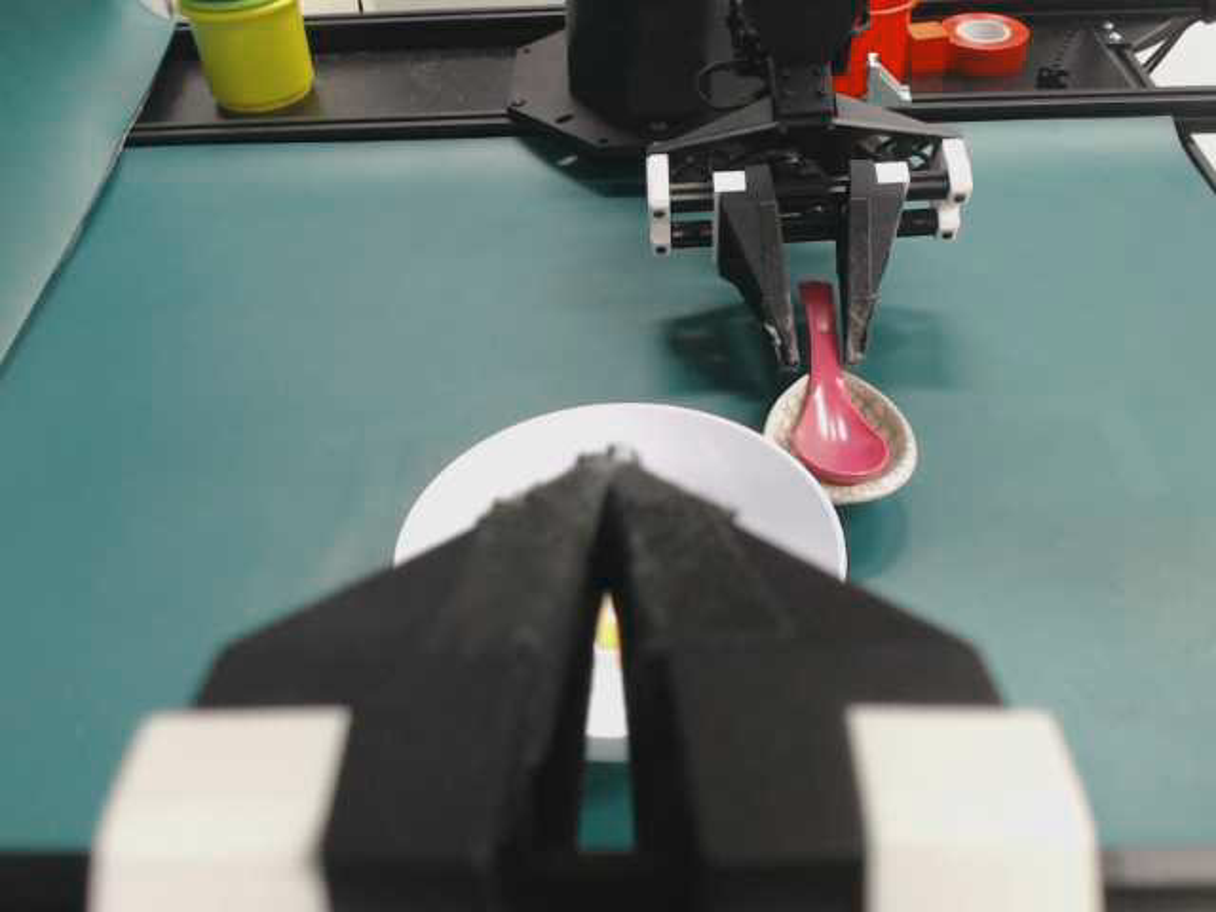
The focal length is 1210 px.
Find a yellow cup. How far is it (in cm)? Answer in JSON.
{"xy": [249, 48], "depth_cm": 77.7}
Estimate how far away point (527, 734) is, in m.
0.065
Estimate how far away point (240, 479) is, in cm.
52.9
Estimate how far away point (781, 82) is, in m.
0.537
